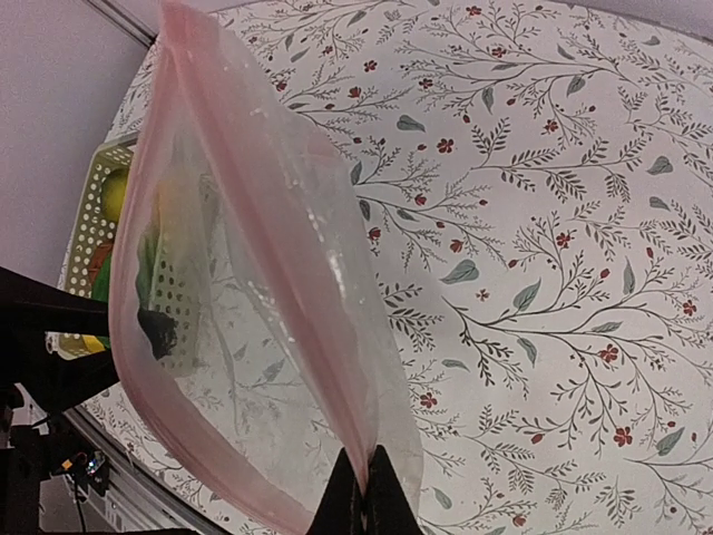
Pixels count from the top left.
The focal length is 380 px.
| further back: the surface at [431, 478] or the surface at [51, 214] | surface at [51, 214] |
| the surface at [129, 469] depth value (inches) | 16 |
| farther from camera (the surface at [608, 417] vs the surface at [118, 54]) | surface at [118, 54] |
| distance camera to the surface at [656, 177] (inches) | 11 |
| the surface at [433, 509]–the surface at [656, 177] distance (inches) | 14 |
| distance between the surface at [129, 469] and the surface at [431, 478] (inches) | 16 |
